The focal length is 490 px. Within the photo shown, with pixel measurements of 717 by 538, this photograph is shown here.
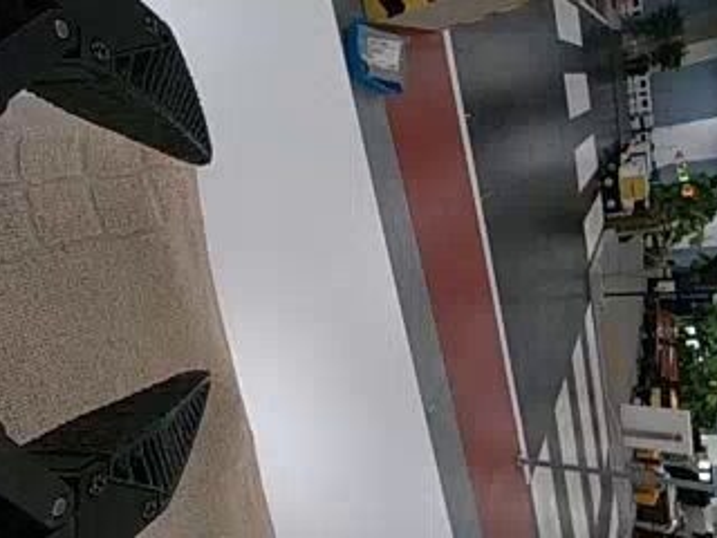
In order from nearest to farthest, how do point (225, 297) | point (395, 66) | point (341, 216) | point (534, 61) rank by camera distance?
point (225, 297) < point (341, 216) < point (395, 66) < point (534, 61)

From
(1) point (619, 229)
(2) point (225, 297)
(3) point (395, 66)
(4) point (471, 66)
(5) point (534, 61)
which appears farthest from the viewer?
(1) point (619, 229)

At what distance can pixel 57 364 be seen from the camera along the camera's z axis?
0.234 metres

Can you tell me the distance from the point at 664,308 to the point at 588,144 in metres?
7.432

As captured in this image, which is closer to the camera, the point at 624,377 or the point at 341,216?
the point at 341,216

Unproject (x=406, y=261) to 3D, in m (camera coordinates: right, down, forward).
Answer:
(0.221, -0.035, 2.198)

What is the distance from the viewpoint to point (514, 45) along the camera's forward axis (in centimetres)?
401.1

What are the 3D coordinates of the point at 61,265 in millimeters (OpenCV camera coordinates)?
(-139, -2, 238)

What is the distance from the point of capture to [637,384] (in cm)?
955.8

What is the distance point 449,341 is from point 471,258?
59.0 cm

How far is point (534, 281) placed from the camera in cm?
400.3

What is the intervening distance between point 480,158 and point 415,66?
3.023ft

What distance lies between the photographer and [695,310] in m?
11.759

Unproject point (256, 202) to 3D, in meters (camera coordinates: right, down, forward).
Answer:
(-0.073, -0.048, 0.359)

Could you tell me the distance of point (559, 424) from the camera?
4.379 meters

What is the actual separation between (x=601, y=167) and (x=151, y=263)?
9.046m

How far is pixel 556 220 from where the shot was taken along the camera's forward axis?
4.880m

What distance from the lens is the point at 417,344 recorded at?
222.0cm

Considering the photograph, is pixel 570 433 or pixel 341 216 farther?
pixel 570 433

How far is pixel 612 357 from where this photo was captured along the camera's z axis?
23.336ft

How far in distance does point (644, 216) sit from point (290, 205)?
8.782 m

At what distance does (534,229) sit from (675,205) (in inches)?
208.45

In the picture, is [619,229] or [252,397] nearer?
[252,397]
